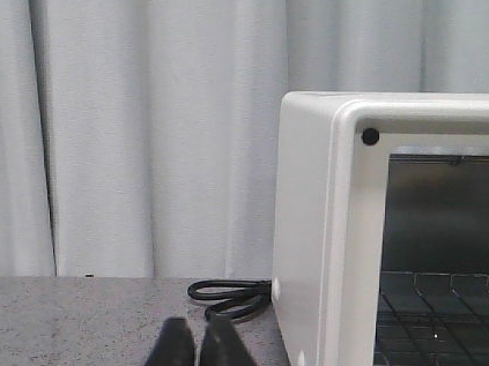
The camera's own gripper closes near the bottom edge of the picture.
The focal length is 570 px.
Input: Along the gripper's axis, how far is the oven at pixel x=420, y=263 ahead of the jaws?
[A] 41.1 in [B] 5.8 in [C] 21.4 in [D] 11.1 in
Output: [D] 11.1 in
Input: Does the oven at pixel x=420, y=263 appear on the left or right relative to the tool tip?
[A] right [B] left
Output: [A] right
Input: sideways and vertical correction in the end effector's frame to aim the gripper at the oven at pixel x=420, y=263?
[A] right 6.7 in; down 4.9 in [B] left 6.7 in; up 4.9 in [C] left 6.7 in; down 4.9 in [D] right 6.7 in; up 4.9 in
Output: [A] right 6.7 in; down 4.9 in
